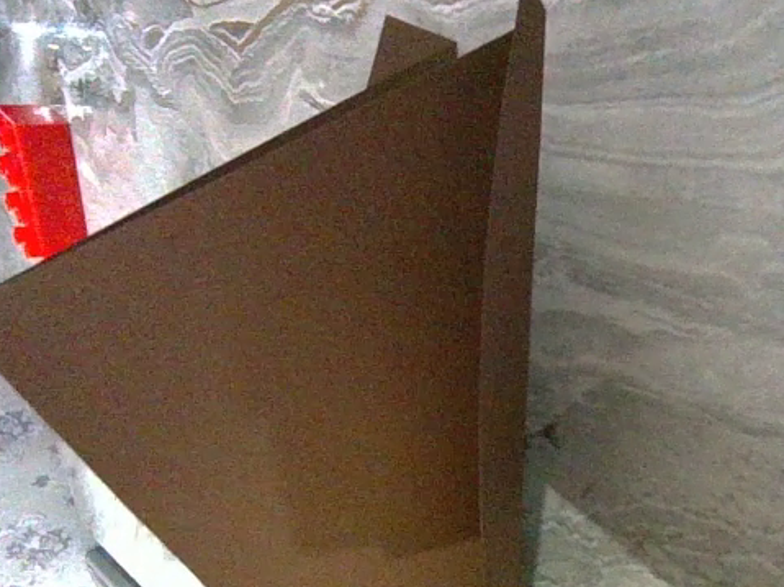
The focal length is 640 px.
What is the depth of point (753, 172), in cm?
7.6
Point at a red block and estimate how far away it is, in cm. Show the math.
Position in the image: (33, 170)
Endpoints: (7, 186), (77, 168)
Span in pixels = sqrt((77 - 7)**2 + (186 - 168)**2) = 72 px
Real span ~ 2.9 cm
Distance from the camera = focal length * real span / span in pixels = 640 * 2.9 / 72 = 25.8 cm
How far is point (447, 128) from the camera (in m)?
0.09
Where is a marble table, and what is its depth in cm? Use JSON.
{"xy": [778, 318], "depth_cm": 7.9}
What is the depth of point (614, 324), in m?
0.10
